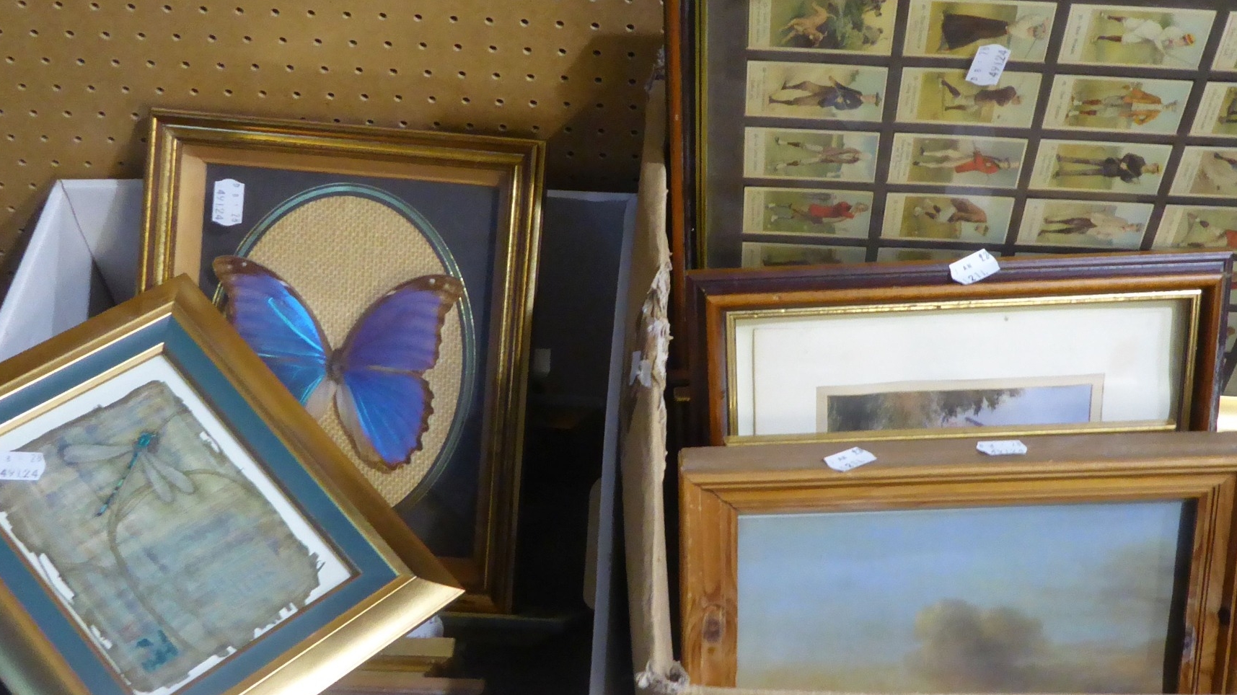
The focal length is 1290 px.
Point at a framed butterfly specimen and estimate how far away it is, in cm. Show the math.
Location: (372, 299)
Edges: (239, 119), (509, 609)
Size in pixels = √((509 - 239)² + (609 - 119)²) = 559 px
Physical size ≈ 29.4 cm
Depth = focal length · physical size / size in pixels = 1290 · 29.4 / 559 = 67.8 cm
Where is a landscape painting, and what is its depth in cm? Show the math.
Location: (963, 600)
Edges: (740, 607), (1173, 592)
Size in pixels = √((1173 - 740)² + (607 - 592)²) = 433 px
Physical size ≈ 20.4 cm
Depth = focal length · physical size / size in pixels = 1290 · 20.4 / 433 = 60.8 cm
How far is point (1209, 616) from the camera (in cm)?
61.1
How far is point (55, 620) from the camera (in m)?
0.553
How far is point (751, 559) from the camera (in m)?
0.591
